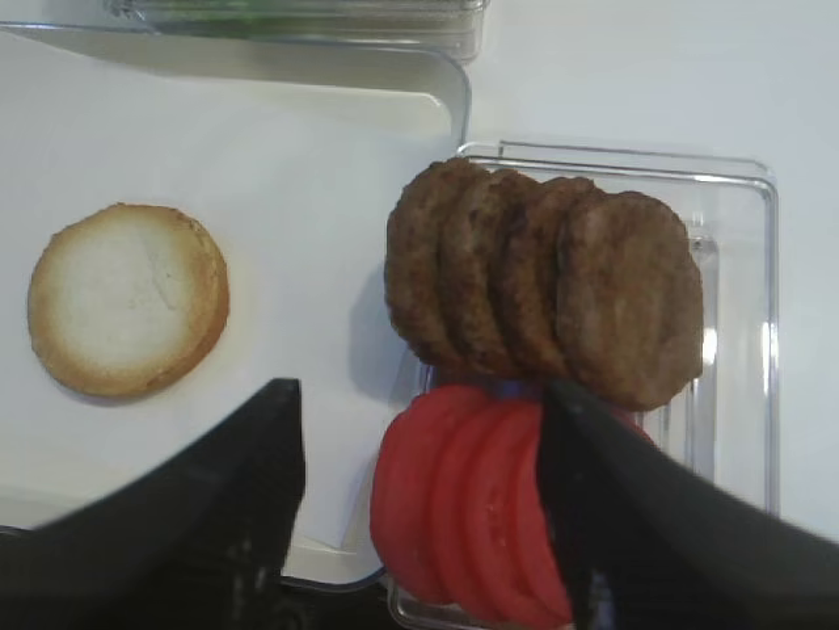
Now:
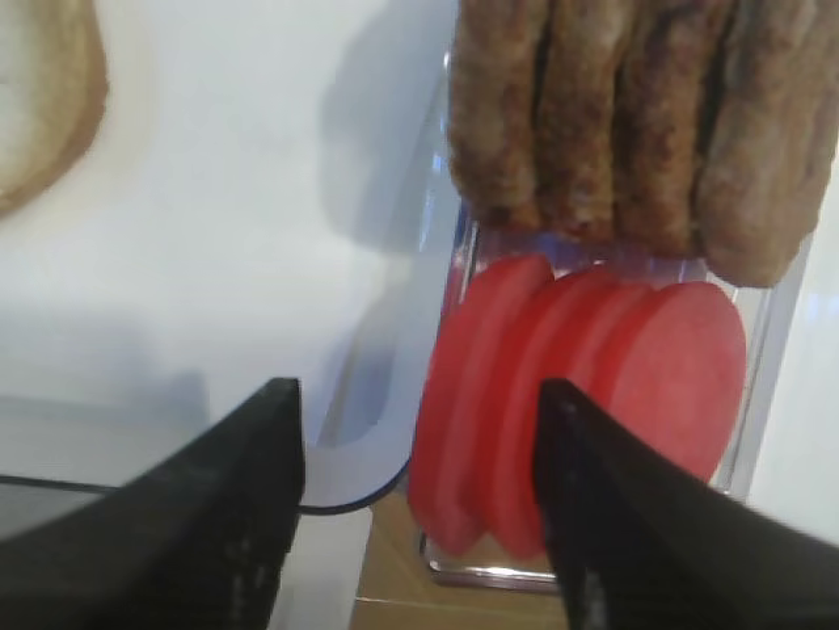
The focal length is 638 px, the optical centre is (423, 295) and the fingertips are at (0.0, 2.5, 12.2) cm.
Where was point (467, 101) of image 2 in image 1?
[391, 282]
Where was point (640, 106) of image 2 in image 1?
[499, 282]
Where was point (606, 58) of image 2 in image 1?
[467, 255]
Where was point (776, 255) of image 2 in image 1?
[636, 379]
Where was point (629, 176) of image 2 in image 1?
[504, 323]
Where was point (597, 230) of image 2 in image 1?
[495, 359]
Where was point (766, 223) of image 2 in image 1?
[605, 350]
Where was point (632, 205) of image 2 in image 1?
[513, 342]
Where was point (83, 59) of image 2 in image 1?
[215, 294]
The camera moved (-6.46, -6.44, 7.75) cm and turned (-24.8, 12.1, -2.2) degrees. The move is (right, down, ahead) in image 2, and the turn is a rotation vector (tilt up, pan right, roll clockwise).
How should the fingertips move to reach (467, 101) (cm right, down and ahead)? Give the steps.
Match in image 1: (391, 282)
Lens distortion: small
Without the rotation = (391, 282) rotated by (24.8, -12.1, 2.2) degrees = (245, -27)
Parallax in x = 245 - 467 = -222 px
Pixels from centre = 245 - 423 = -178 px
Depth = (focal length * move right - pixels from centre * move ahead) / parallax = (638 * (-6.46) - (-178) * 7.75) / (-222) = (-4121.48 - (-1379.5)) / (-222) = -2741.98 / (-222) = 12.4 cm
Right of the camera = (x - centre x) * depth / focal length = (467 - 423) * 12.4 / 638 = 0.9 cm
Down from the camera = (y - centre y) * depth / focal length = (101 - 295) * 12.4 / 638 = -3.8 cm
From the fingertips = (right, down, depth) - fingertips = (0.9, -3.8, 12.4) - (0.0, 2.5, 12.2) = (0.9, -6.3, 0.2) cm
Between the fingers? no
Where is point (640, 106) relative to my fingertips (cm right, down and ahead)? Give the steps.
Match in image 1: (499, 282)
Lens distortion: small
Without the rotation = (499, 282) rotated by (24.8, -12.1, 2.2) degrees = (369, -16)
Parallax in x = 369 - 640 = -271 px
Pixels from centre = 369 - 423 = -54 px
Depth = (focal length * move right - pixels from centre * move ahead) / parallax = (638 * (-6.46) - (-54) * 7.75) / (-271) = (-4121.48 - (-418.5)) / (-271) = -3702.98 / (-271) = 13.7 cm
Right of the camera = (x - centre x) * depth / focal length = (640 - 423) * 13.7 / 638 = 4.7 cm
Down from the camera = (y - centre y) * depth / focal length = (106 - 295) * 13.7 / 638 = -4.1 cm
From the fingertips = (right, down, depth) - fingertips = (4.7, -4.1, 13.7) - (0.0, 2.5, 12.2) = (4.7, -6.6, 1.5) cm
Between the fingers? no
